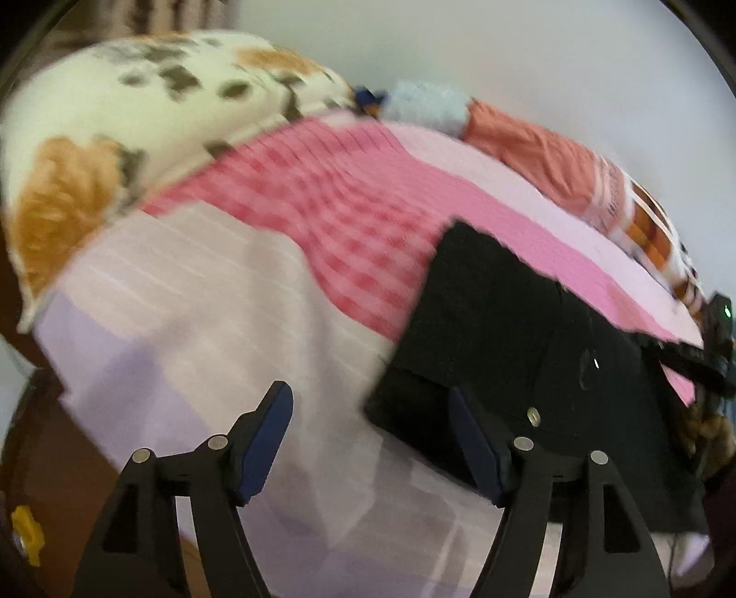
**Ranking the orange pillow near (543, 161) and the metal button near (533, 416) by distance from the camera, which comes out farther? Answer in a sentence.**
Of the pair the orange pillow near (543, 161) and the metal button near (533, 416), the one farther out is the orange pillow.

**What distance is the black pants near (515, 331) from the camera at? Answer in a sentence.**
From the lens, the black pants near (515, 331) is about 0.160 meters away.

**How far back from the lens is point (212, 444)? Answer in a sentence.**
From the viewpoint of this photo, point (212, 444) is 0.070 meters away.

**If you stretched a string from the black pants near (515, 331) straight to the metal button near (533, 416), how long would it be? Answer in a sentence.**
The distance separating the black pants near (515, 331) and the metal button near (533, 416) is roughly 0.054 meters.

